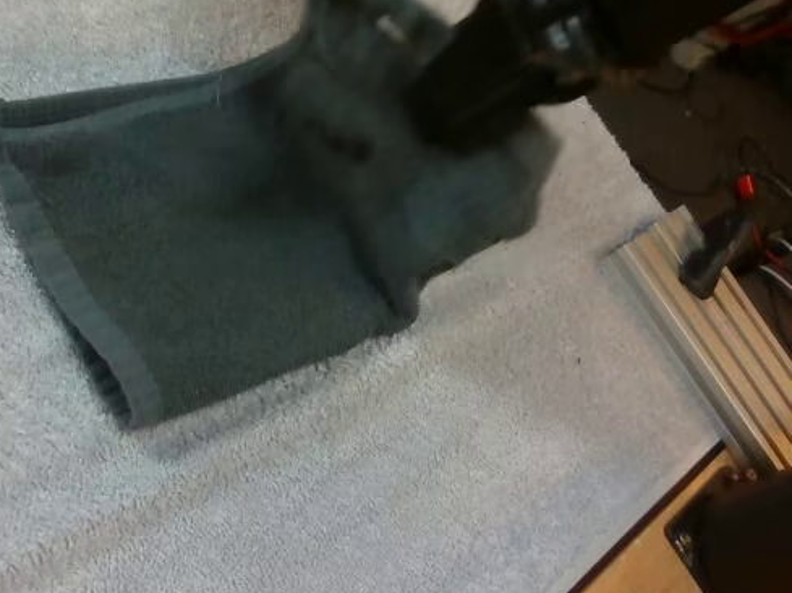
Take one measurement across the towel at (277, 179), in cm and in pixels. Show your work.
Real size: about 14.7 cm
Endpoints: (233, 69), (347, 349)
Size in the image = sqrt((347 - 233)^2 + (349 - 69)^2) = 302 px
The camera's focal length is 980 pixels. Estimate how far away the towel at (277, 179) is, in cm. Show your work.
Depth = focal length * real size / size in the image = 980 * 14.7 / 302 = 47.7 cm
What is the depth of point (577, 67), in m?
0.34
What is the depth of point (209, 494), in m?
0.38
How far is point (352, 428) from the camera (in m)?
0.43
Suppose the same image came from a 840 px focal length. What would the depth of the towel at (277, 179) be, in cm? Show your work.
Depth = focal length * real size / size in the image = 840 * 14.7 / 302 = 40.9 cm
